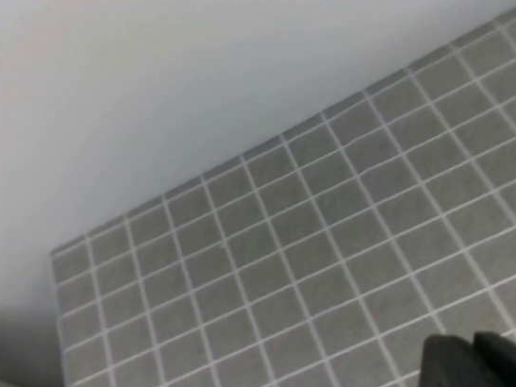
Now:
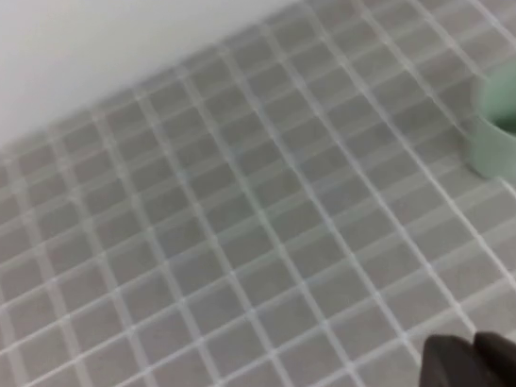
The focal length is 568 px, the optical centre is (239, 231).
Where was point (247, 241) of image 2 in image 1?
[400, 314]
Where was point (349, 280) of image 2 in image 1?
hidden
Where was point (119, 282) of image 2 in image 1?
[268, 340]
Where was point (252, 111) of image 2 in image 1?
[412, 183]
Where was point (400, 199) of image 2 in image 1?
out of view
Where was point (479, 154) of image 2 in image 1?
out of view
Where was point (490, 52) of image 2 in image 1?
out of view
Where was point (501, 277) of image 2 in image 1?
out of view
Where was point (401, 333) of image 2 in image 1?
out of view
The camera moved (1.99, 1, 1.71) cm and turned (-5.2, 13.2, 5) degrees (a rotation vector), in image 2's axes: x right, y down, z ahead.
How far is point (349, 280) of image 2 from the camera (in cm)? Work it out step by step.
Match in image 1: hidden, so can't triangulate
Estimated depth ~ 49.8 cm
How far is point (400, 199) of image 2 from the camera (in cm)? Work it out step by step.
Match in image 1: out of view, so can't triangulate
Estimated depth ~ 52.4 cm
